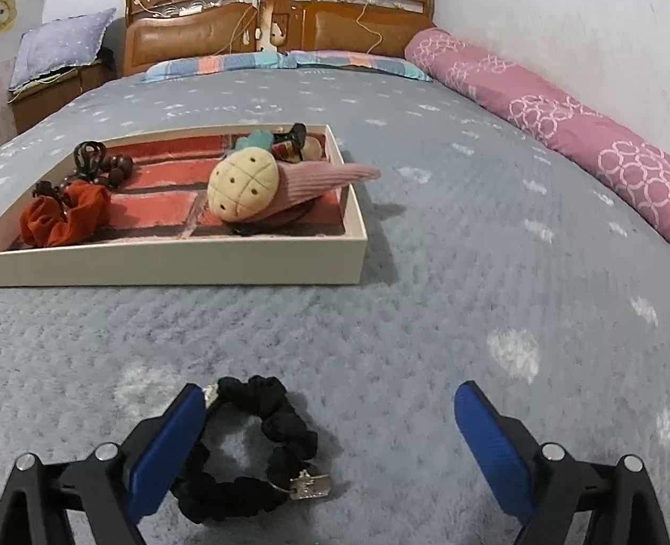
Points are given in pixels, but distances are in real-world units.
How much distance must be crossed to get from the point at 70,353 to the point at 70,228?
10.7 cm

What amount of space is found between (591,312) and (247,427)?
0.247m

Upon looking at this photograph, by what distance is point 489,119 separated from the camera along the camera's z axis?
2.397ft

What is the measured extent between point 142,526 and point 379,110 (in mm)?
694

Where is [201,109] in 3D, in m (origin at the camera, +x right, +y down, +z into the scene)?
(-0.261, -0.328, 0.555)

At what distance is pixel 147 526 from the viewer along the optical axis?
0.083 m

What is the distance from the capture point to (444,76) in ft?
3.749

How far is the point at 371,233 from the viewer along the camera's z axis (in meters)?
0.243

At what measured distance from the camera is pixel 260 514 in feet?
0.320

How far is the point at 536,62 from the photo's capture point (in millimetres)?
835

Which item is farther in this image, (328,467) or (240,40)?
(240,40)

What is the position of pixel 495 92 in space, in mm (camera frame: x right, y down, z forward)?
(501, -568, 821)

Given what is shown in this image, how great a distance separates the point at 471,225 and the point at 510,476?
9.28 inches

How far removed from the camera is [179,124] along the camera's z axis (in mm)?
465

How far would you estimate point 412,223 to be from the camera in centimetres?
25.8

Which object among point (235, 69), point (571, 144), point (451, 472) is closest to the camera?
point (451, 472)

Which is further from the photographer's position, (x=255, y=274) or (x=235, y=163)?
(x=235, y=163)

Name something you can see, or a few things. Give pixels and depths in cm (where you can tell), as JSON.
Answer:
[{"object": "wooden headboard", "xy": [275, 17], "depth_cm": 133.3}, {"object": "long pink bolster", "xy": [593, 139]}, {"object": "small metal charm", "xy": [311, 485], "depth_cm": 9.9}, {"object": "orange scrunchie", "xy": [62, 211], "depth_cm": 19.9}, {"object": "striped pillow", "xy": [285, 62], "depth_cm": 117.2}]
